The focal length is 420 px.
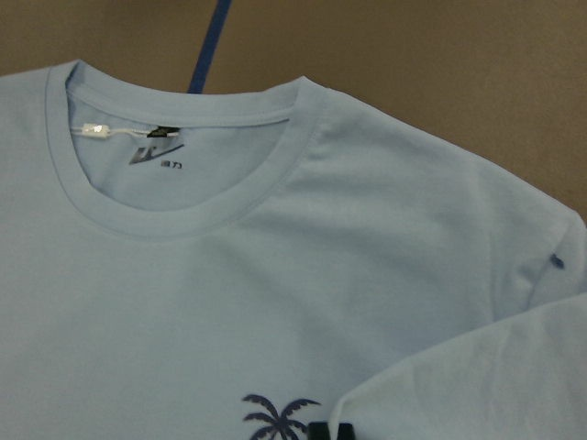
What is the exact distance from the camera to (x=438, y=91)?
248 mm

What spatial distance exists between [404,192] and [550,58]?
11.7 cm

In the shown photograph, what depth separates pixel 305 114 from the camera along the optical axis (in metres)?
0.257

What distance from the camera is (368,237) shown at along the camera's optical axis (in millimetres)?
231

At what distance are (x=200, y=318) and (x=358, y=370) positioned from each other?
89 millimetres

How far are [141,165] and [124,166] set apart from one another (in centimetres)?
1.2

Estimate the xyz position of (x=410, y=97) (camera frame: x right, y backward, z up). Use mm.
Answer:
(68, -250, 71)

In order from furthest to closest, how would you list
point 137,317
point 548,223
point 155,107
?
point 155,107 → point 137,317 → point 548,223

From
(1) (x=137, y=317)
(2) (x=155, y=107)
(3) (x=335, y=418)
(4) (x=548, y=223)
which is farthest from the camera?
(2) (x=155, y=107)

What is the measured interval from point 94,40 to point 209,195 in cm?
15.2

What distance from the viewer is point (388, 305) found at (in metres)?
0.219

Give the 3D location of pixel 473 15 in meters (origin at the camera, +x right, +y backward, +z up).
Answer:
(0.109, -0.257, 0.124)

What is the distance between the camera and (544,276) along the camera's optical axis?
0.211 metres

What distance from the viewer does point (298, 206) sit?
242 millimetres

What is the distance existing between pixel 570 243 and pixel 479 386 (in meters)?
0.089

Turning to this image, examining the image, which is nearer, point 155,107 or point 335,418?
point 335,418

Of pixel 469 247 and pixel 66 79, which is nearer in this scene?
pixel 469 247

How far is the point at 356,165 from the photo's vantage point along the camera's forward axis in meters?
0.243

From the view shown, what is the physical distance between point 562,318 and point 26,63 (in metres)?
0.371

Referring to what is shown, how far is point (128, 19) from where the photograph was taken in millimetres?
300

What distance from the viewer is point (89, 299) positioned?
247 mm

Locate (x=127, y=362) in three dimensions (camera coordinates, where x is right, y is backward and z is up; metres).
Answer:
(-0.092, -0.233, -0.079)

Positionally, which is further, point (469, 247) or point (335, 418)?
point (469, 247)
